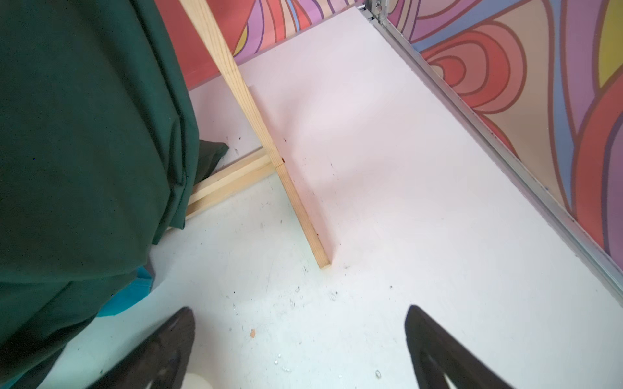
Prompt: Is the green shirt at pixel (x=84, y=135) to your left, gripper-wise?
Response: yep

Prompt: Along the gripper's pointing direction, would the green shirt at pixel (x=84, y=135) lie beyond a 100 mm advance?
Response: nope

